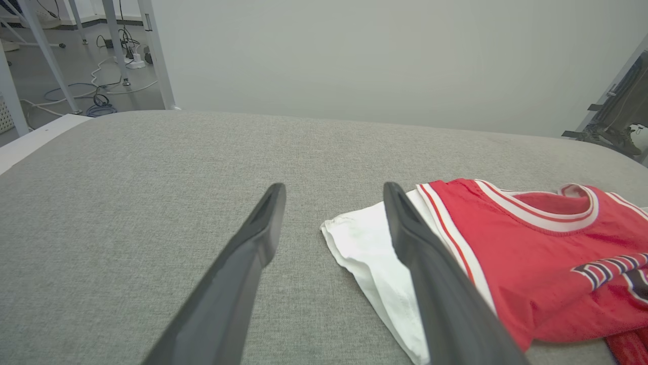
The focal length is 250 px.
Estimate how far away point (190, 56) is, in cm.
56.7
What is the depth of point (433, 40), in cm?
56.2
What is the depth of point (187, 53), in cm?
56.3
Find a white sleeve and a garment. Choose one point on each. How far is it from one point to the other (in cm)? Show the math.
White sleeve: pixel (356, 231), depth ≈ 21.8 cm
Garment: pixel (548, 249), depth ≈ 22.7 cm
Offset in the image plane ≈ 18.5 cm
Depth offset = 22.7 - 21.8 = 0.9 cm
Distance = √(offset in the image plane² + depth offset²) = √(18.5² + 0.9²) = 18.5 cm
